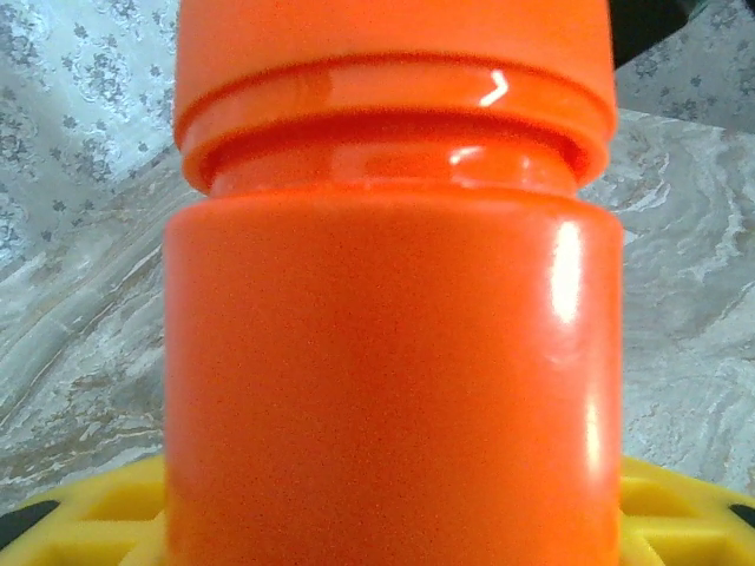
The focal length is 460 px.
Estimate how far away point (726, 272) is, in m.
0.387
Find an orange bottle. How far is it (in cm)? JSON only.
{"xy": [394, 277], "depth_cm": 4.4}
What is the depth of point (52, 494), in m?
0.064
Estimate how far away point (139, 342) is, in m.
0.381
